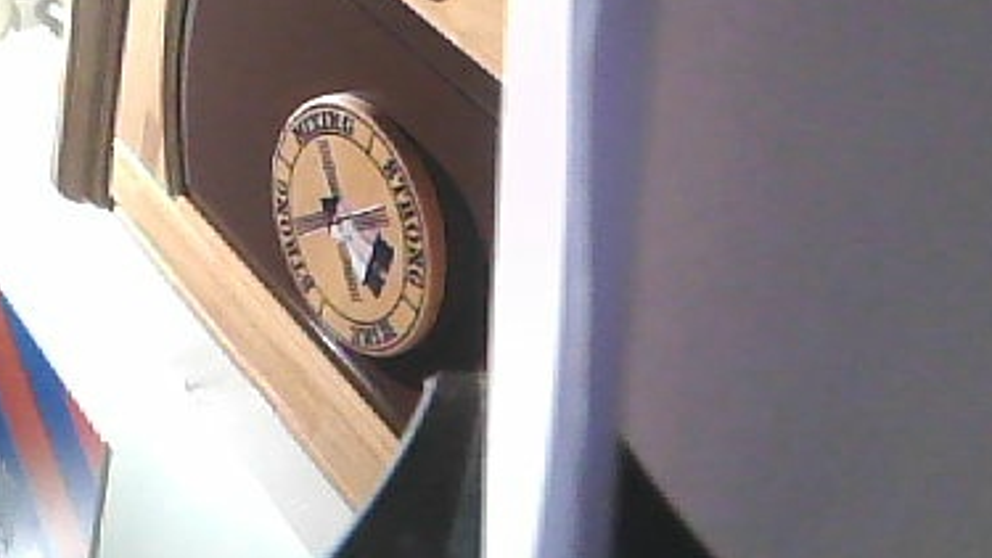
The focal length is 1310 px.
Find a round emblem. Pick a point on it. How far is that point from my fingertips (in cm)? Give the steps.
Where the fingertips would meet: at (510, 464), depth ≈ 12.0 cm
Round emblem: at (358, 218), depth ≈ 89.7 cm
Forward = object depth - fingertip depth = 89.7 - 12.0 = 77.7 cm
Right of the fingertips ≈ -10.3 cm
Down from the fingertips ≈ 2.5 cm
Straight-line distance = √(forward² + right² + down²) = √(77.7² + (-10.3)² + 2.5²) = 78.4 cm
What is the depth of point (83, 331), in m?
1.417
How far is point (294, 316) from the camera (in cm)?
104.1
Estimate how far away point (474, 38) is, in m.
0.784
